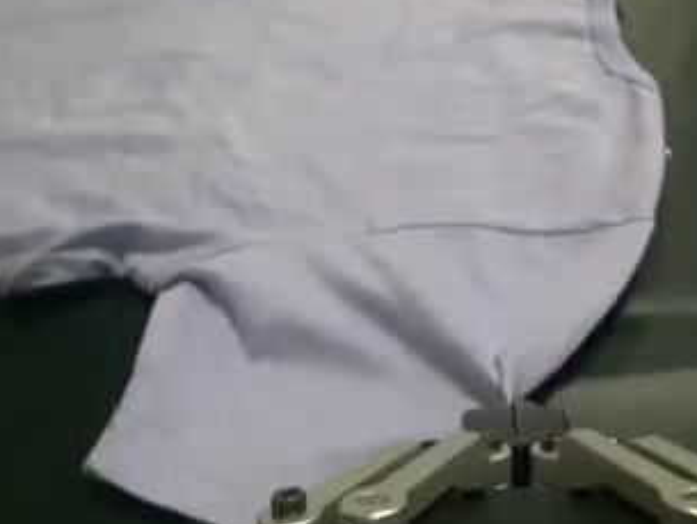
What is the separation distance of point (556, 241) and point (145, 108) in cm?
23.9

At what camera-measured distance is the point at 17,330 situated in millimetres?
324

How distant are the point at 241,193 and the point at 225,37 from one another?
0.548ft

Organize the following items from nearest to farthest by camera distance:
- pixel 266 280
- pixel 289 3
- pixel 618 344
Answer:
pixel 618 344 → pixel 266 280 → pixel 289 3

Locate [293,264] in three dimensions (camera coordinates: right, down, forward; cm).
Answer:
(-2.0, 0.1, 30.4)

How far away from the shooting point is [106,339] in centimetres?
31.2

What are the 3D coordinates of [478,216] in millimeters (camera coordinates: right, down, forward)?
(56, -19, 314)

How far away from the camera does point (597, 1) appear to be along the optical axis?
1.435 feet

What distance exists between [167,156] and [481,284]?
17.8cm

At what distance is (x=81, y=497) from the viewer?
10.24 inches

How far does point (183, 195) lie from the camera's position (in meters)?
0.353

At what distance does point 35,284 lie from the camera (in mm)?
340

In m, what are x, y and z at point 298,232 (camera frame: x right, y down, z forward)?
(-0.020, -0.013, 0.321)

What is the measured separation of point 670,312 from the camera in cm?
27.1

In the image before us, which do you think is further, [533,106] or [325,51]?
[325,51]

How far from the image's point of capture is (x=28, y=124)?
42.5 cm

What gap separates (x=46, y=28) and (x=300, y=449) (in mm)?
378

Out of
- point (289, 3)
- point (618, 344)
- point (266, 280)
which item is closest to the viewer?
point (618, 344)

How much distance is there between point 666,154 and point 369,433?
196 millimetres

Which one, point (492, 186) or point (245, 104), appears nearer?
point (492, 186)

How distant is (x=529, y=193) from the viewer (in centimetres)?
32.3

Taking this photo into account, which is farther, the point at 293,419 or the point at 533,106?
the point at 533,106

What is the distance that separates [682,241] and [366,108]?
17.6 centimetres
